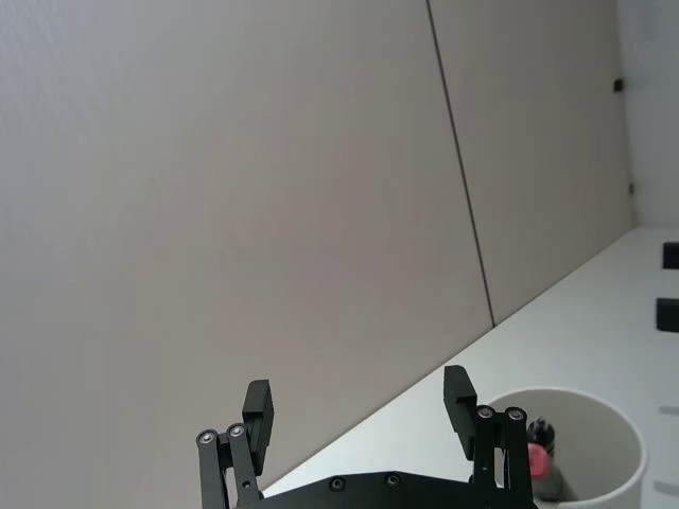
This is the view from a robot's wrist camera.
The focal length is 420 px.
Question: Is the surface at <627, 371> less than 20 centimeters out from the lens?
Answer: no

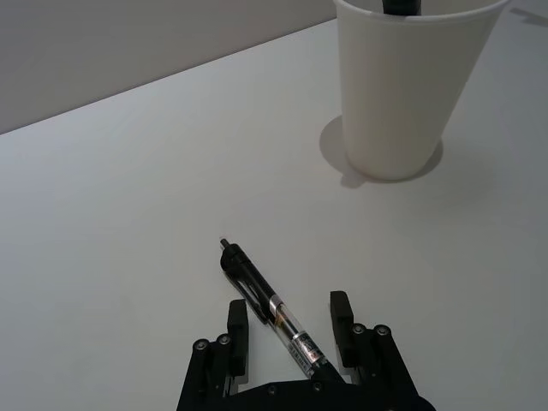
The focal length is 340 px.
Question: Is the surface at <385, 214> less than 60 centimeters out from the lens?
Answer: yes

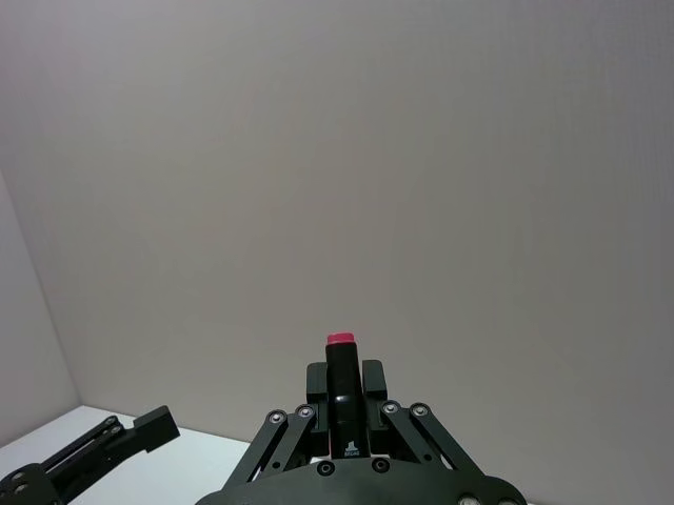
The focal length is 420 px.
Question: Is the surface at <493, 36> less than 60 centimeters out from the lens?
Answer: yes

